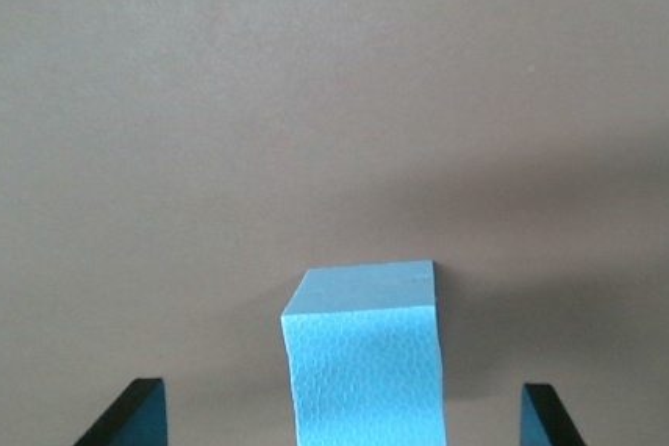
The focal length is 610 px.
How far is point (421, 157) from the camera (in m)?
0.278
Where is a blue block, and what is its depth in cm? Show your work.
Position in the image: (364, 360)
Endpoints: (289, 365), (441, 355)
Size in pixels = sqrt((441 - 289)^2 + (365 - 355)^2) = 152 px
True size ≈ 5.7 cm
Distance = focal length * true size / size in pixels = 610 * 5.7 / 152 = 22.9 cm
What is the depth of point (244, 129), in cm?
28.0
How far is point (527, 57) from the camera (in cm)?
27.0
